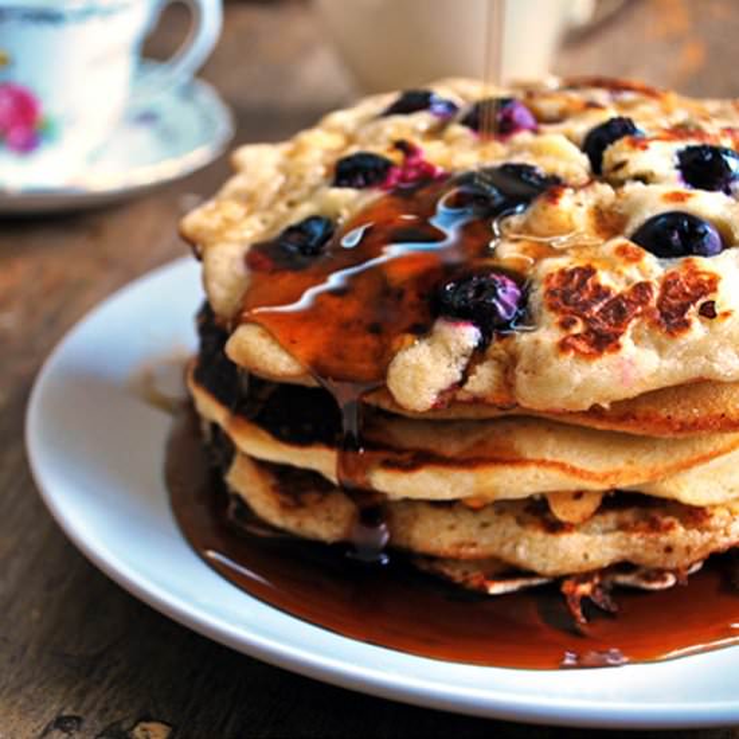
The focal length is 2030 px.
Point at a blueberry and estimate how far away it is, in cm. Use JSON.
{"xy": [499, 188], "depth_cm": 28.8}
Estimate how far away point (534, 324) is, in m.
0.27
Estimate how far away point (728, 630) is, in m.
0.27
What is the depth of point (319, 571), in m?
0.28
